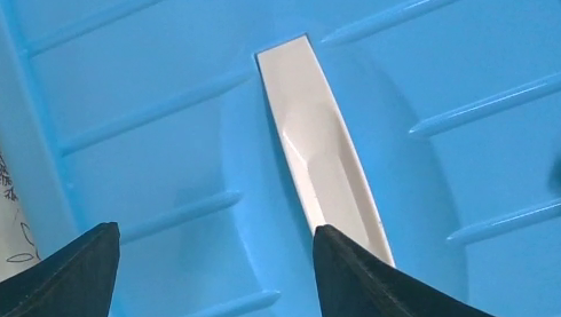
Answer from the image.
The camera depth at point (186, 23) is 18.8 cm.
Point (7, 223) lies at roughly 19.7 cm from the camera.
Point (402, 150) is at a depth of 18.7 cm.
